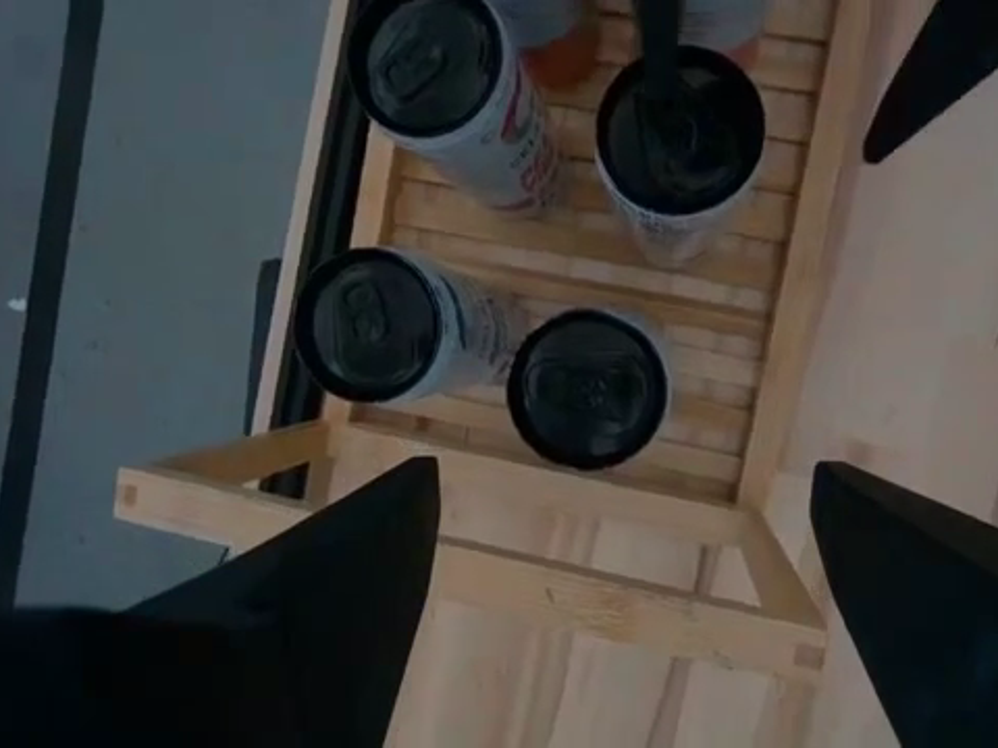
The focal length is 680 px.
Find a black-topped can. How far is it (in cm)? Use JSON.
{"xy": [589, 372], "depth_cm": 22.7}
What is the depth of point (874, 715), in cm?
37.4
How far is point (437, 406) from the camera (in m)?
0.396
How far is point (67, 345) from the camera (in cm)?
130.3
